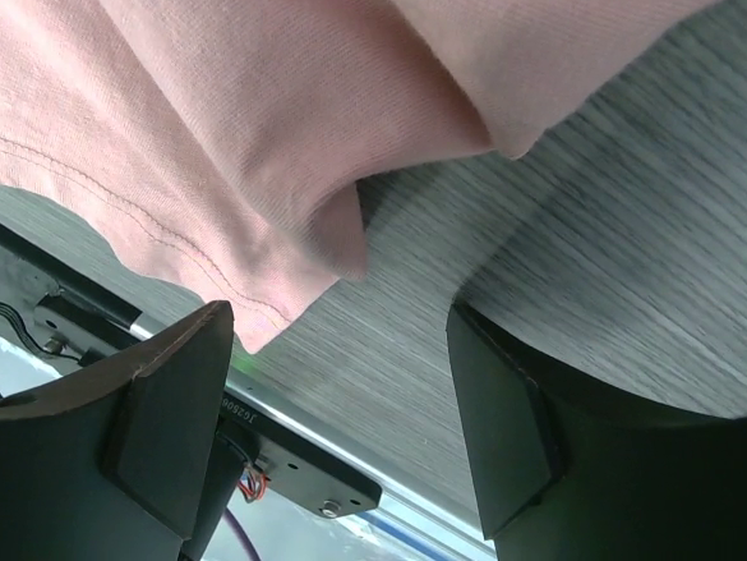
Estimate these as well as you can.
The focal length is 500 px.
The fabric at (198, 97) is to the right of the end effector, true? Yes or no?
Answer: No
